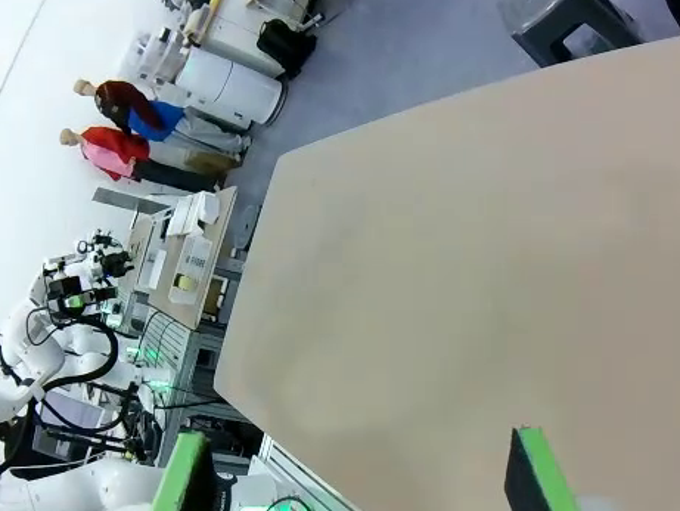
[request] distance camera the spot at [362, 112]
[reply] Approximately 119.1 inches.
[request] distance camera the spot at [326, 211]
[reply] Approximately 39.2 inches.
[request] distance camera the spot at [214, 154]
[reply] Approximately 188.5 inches.
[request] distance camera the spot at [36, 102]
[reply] Approximately 157.3 inches.
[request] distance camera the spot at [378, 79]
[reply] Approximately 118.6 inches.
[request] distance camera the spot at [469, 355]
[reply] Approximately 22.9 inches.
